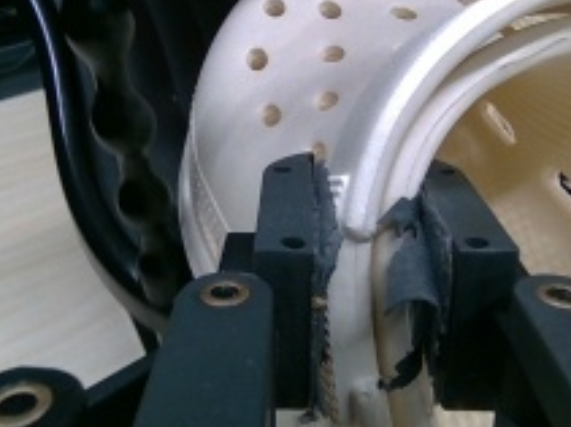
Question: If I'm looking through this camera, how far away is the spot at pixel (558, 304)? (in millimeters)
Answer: About 70mm

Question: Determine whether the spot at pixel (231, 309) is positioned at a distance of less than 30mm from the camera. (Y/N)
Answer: N

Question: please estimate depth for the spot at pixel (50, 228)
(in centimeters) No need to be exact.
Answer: About 38cm

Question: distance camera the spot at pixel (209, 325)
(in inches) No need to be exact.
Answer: About 3in

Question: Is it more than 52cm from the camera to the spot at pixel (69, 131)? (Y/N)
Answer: N

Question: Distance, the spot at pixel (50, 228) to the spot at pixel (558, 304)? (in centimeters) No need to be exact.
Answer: About 36cm

